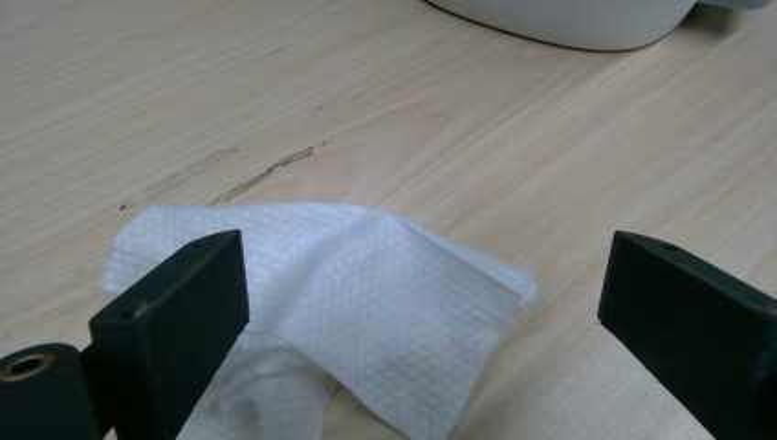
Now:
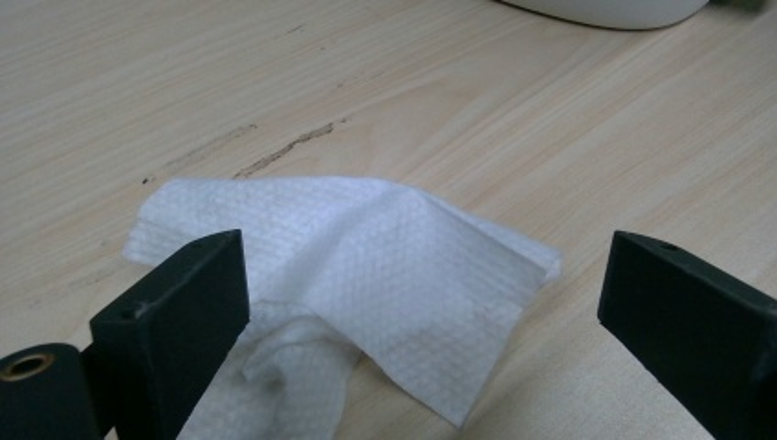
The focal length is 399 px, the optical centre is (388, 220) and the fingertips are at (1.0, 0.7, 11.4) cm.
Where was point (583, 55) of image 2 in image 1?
[560, 76]
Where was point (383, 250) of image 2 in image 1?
[360, 277]
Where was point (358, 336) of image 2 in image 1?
[334, 366]
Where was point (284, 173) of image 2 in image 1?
[263, 198]
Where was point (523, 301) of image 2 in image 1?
[499, 326]
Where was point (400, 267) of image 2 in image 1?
[377, 294]
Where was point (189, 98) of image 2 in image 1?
[170, 121]
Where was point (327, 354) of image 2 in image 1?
[303, 385]
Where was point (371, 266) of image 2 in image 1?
[347, 294]
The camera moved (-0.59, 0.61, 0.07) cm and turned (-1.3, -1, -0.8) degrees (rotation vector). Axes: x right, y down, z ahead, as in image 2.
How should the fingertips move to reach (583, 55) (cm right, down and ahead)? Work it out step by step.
Same point in image 1: (560, 76)
Lens distortion: small
Corrected for the turn = (560, 76) rotated by (1.3, 1, 0.8) degrees = (572, 67)
Shift in y = 67 − 55 = 12 px
Pixels from centre = 67 − 220 = -153 px
Depth = (focal length × move down − pixels from centre × move ahead) / shift = (399 × 0.61 − (-153) × 0.07) / 12 = (243.39 − (-10.71)) / 12 = 254.1 / 12 = 21.2 cm
Right of the camera = (x − centre x) × depth / focal length = (583 − 388) × 21.2 / 399 = 10.4 cm
Down from the camera = (y − centre y) × depth / focal length = (55 − 220) × 21.2 / 399 = -8.8 cm
From the fingertips = (right, down, depth) − fingertips = (10.4, -8.8, 21.2) − (1.0, 0.7, 11.4) = (9.4, -9.5, 9.8) cm
Between the fingers? no
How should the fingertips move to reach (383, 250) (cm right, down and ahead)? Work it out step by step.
Same point in image 1: (360, 277)
Lens distortion: small
Corrected for the turn = (360, 277) rotated by (1.3, 1, 0.8) degrees = (366, 267)
Shift in x = 366 − 383 = -17 px
Pixels from centre = 366 − 388 = -22 px
Depth = (focal length × move right − pixels from centre × move ahead) / shift = (399 × (-0.59) − (-22) × 0.07) / (-17) = (-235.41 − (-1.54)) / (-17) = -233.87 / (-17) = 13.8 cm
Right of the camera = (x − centre x) × depth / focal length = (383 − 388) × 13.8 / 399 = -0.2 cm
Down from the camera = (y − centre y) × depth / focal length = (250 − 220) × 13.8 / 399 = 1.0 cm
From the fingertips = (right, down, depth) − fingertips = (-0.2, 1.0, 13.8) − (1.0, 0.7, 11.4) = (-1.2, 0.3, 2.4) cm
Between the fingers? no
